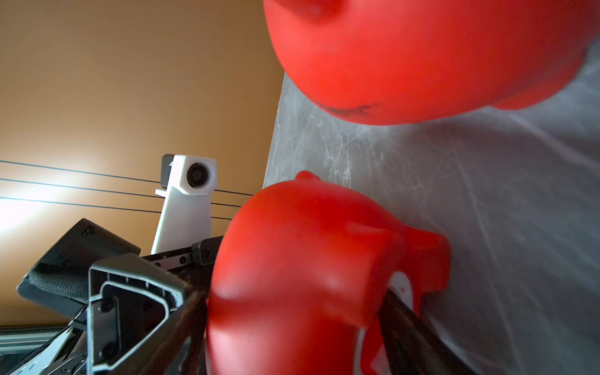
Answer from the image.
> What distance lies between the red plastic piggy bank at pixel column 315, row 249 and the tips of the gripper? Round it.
4 cm
